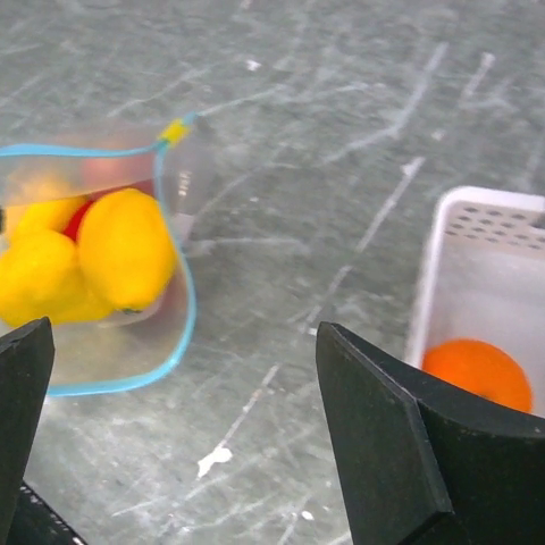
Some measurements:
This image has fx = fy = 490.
If the robot pushed the lemon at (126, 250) sideways toward the orange at (467, 362), would it push to the left or right, as seen by the camera?
right

If the orange at (467, 362) had to be moved to sit on the centre marker, should it go right or left?
left

If a marble started at the lemon and rolled straight toward the right edge of the photo, would it cross the photo's centre line?
yes

Scrolling through this picture from its upper end, which of the lemon or the orange at (467, 362) do you come across first?
the lemon

